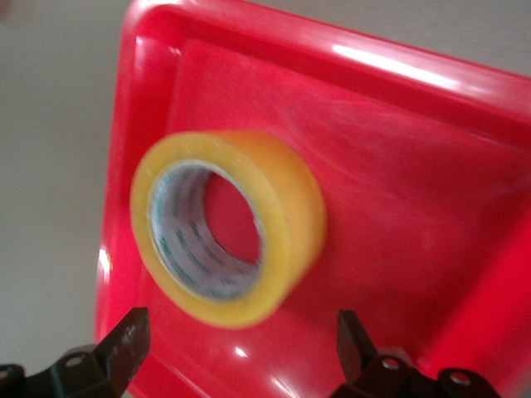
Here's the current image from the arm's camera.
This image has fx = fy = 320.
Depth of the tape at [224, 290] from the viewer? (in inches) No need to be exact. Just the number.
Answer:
8
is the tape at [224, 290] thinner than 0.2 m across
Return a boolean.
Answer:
true
